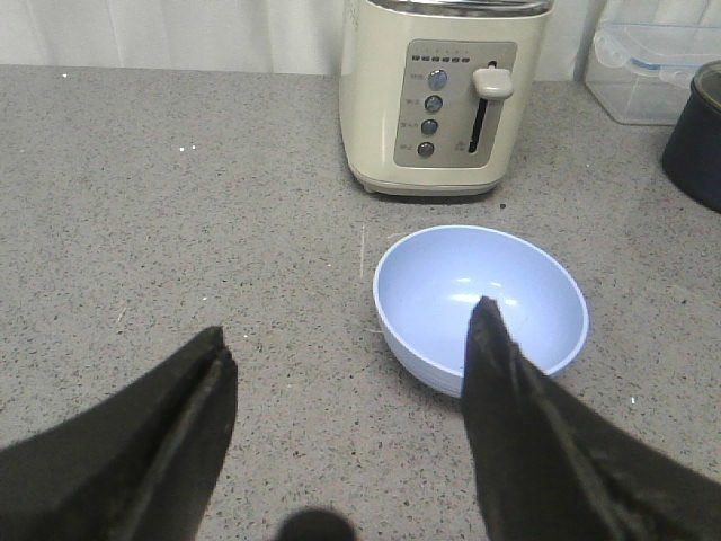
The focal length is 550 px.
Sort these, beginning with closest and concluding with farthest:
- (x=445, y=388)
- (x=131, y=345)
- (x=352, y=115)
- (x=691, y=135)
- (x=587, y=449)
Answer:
1. (x=587, y=449)
2. (x=445, y=388)
3. (x=131, y=345)
4. (x=352, y=115)
5. (x=691, y=135)

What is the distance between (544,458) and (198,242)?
1.331 ft

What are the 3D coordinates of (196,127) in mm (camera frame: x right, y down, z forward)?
(-175, -125, 589)

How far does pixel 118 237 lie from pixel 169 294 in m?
0.084

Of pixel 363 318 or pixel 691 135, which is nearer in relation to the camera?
pixel 363 318

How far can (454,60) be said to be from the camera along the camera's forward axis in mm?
413

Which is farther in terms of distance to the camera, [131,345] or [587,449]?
[131,345]

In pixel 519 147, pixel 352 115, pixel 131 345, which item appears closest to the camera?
pixel 131 345

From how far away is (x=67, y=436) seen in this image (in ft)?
0.238

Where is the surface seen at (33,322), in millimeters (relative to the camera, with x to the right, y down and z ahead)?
(-226, 53, 384)

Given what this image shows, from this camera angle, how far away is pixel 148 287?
0.413 m

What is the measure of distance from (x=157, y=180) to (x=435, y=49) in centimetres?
28.0

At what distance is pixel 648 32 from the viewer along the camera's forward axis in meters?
0.664

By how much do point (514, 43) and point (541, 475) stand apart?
1.252 feet

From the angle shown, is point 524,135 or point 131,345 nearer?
point 131,345

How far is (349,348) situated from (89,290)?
197 mm

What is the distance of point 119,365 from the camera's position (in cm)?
36.1

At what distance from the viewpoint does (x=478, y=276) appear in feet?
1.342

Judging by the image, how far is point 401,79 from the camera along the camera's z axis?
1.391 feet

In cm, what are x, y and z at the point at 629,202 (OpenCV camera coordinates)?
(25.6, -4.1, 53.1)

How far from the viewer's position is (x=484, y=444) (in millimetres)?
105

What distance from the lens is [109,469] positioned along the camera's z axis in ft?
0.222
